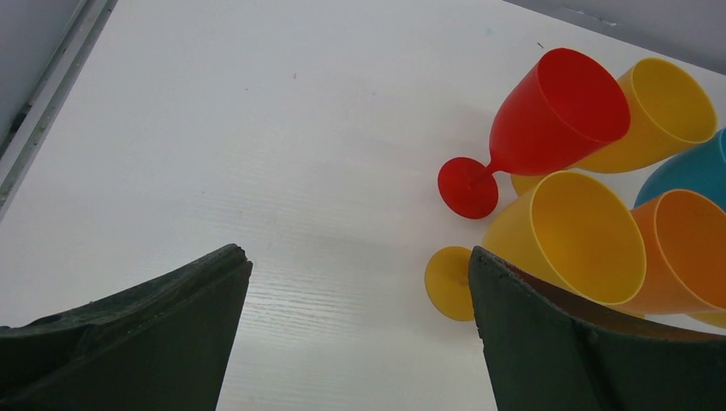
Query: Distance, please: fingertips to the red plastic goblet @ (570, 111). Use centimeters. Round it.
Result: Looks like 26 centimeters.
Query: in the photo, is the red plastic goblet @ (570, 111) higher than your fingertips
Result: Yes.
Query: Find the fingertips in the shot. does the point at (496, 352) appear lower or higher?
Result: In the shot, the point at (496, 352) appears lower than the fingertips.
